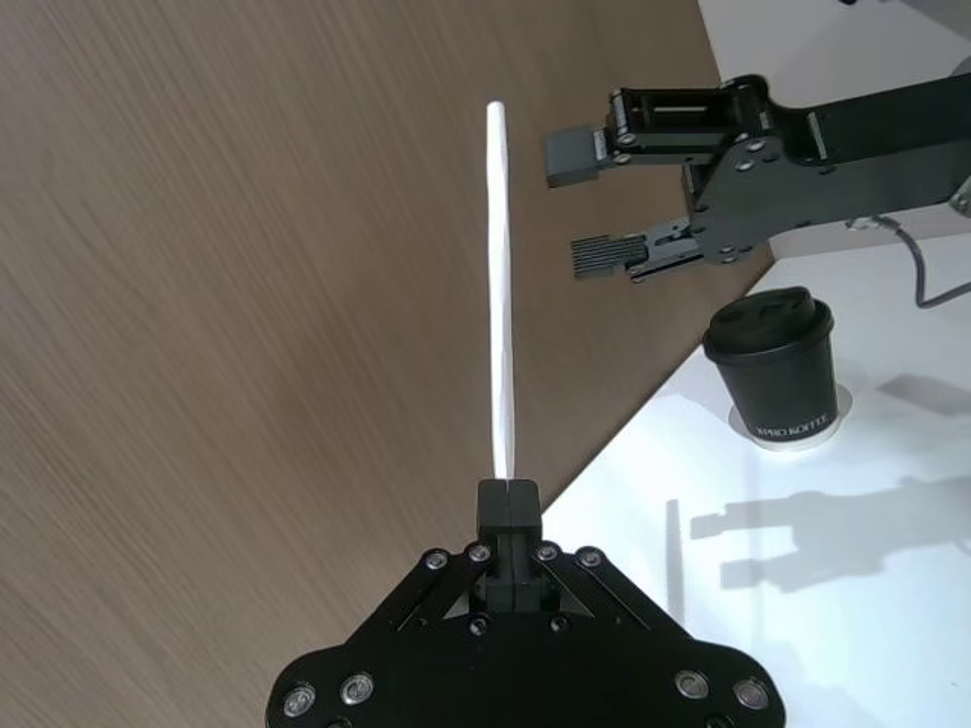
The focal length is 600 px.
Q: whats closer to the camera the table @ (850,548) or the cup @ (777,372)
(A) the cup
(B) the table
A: (B)
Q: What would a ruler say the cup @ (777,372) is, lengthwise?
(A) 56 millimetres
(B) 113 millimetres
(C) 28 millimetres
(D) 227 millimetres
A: (B)
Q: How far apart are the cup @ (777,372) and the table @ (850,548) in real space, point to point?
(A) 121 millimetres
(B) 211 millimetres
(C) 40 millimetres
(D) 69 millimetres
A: (A)
